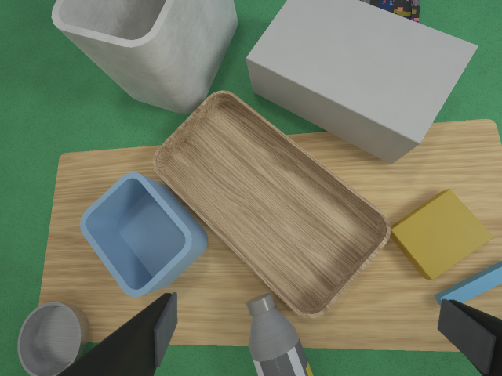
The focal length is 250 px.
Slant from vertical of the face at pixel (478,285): 90 deg
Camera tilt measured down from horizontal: 76 deg
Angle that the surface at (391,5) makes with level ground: 0 deg
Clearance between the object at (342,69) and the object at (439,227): 60 millimeters
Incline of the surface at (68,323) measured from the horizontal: 0 deg
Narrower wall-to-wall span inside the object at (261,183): 140 millimeters
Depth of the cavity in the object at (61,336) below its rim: 19 millimeters
